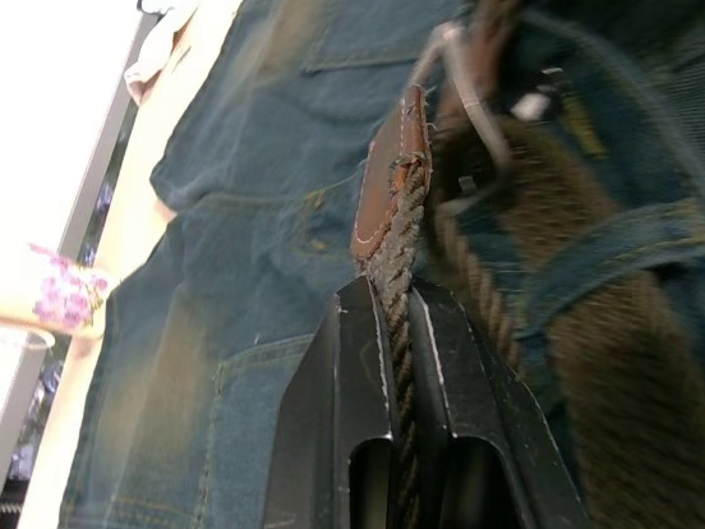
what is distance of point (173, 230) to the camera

About 355 mm.

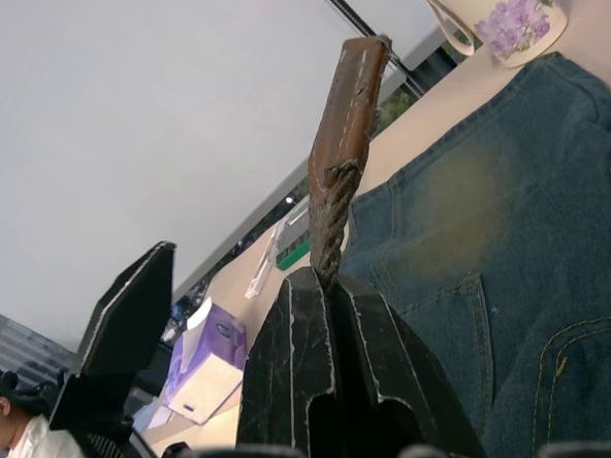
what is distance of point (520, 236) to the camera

About 267 mm.

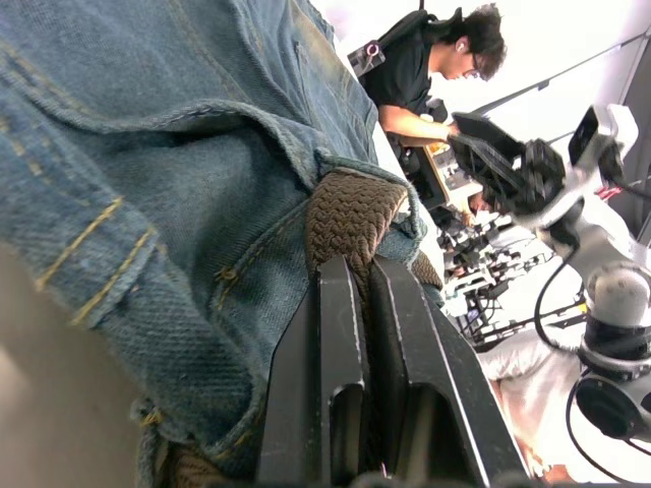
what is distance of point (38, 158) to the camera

About 77 mm.

